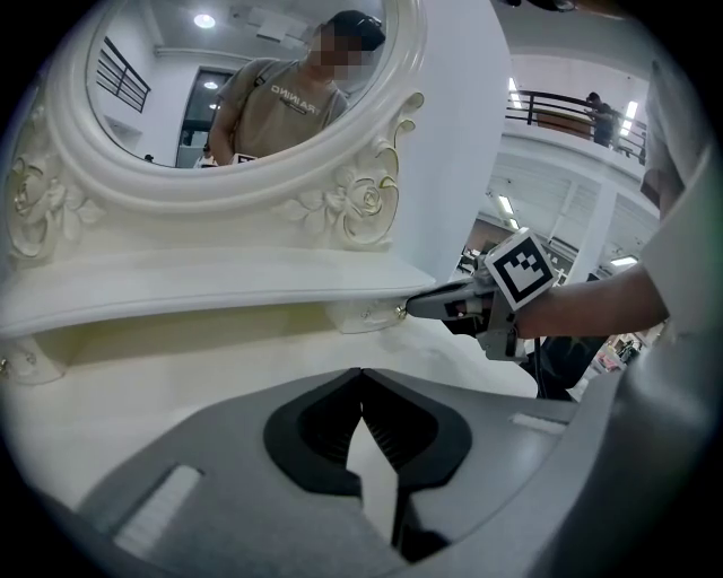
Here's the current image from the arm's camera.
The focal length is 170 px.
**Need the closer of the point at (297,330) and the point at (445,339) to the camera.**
the point at (297,330)

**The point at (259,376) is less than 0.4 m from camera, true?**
yes

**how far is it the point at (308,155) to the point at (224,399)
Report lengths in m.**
around 0.288 m

